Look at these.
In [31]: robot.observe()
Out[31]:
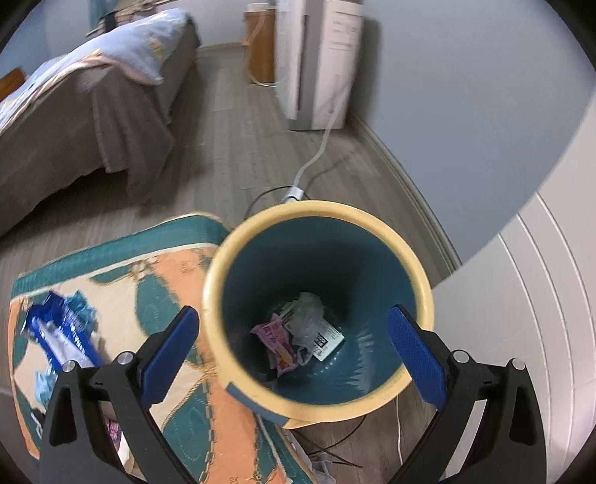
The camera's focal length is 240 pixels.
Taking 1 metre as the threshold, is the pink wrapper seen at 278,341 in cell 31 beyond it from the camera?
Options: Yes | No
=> No
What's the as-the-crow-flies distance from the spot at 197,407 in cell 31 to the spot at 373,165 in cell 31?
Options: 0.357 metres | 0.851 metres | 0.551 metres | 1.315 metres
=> 0.851 metres
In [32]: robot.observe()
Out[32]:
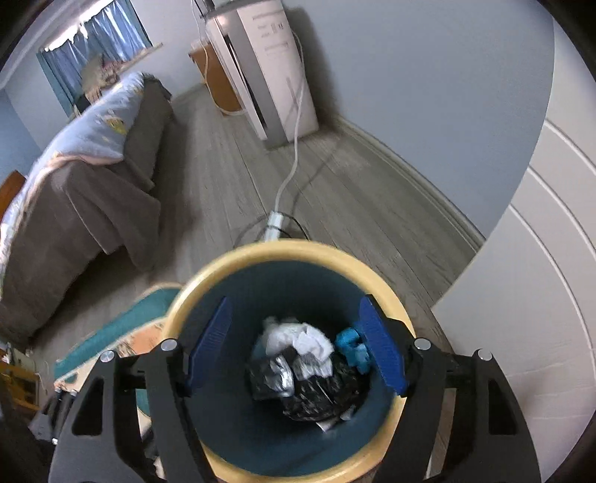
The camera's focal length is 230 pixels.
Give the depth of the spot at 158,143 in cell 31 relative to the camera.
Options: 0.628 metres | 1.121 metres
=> 0.628 metres
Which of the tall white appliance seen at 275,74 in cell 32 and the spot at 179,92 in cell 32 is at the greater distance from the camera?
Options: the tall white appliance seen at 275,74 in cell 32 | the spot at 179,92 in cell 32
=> the spot at 179,92 in cell 32
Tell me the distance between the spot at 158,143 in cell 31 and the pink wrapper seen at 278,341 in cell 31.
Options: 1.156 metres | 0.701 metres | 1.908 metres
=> 0.701 metres
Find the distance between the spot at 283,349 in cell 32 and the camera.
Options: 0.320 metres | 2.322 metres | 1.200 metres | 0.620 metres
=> 0.320 metres
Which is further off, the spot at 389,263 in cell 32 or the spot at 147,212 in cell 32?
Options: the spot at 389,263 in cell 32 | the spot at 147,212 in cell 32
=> the spot at 147,212 in cell 32
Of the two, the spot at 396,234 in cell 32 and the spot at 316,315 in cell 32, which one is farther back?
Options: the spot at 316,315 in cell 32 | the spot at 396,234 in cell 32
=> the spot at 396,234 in cell 32
